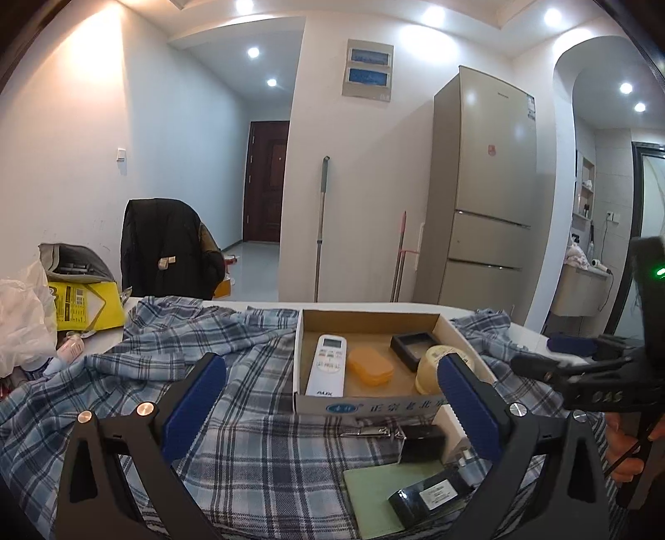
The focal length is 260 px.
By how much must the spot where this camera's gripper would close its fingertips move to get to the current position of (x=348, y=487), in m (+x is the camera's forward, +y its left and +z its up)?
(0.026, -0.014, -0.133)

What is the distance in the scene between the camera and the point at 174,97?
1.596 m

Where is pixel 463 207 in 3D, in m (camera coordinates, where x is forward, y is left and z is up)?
(1.102, -0.646, 0.362)

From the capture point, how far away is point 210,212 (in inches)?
117.18

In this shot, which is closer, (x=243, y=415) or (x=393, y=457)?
(x=393, y=457)

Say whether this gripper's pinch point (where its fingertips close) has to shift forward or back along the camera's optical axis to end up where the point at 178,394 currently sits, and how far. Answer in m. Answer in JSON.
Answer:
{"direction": "back", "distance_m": 0.061}

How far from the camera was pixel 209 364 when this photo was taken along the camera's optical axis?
91mm

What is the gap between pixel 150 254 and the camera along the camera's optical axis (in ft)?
3.727

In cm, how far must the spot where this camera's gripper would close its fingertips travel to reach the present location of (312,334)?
26.8

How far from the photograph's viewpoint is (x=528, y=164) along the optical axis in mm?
983

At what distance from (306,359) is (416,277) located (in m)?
1.505

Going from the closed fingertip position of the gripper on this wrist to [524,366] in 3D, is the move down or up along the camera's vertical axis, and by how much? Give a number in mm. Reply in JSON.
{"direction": "down", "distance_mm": 29}

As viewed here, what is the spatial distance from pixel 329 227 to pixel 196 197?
192.5 centimetres

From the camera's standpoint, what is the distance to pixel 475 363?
0.968 ft

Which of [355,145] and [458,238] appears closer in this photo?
[458,238]

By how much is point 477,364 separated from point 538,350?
0.242 meters

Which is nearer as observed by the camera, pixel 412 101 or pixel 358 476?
pixel 358 476

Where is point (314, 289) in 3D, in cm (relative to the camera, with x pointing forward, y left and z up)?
(176.2, 12.6, -6.2)

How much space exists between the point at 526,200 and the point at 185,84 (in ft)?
9.950

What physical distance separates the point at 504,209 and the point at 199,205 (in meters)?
3.004

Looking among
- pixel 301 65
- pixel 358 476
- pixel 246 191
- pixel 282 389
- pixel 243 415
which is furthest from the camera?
pixel 246 191

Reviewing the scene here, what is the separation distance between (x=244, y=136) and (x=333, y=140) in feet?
9.944

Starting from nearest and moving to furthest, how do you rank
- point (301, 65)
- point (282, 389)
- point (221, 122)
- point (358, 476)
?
point (358, 476) < point (282, 389) < point (301, 65) < point (221, 122)

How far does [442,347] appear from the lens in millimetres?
303

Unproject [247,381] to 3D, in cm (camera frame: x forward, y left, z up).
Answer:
(27.5, 10.0, -12.0)

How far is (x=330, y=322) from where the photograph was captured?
0.399 metres

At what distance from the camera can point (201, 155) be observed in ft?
8.084
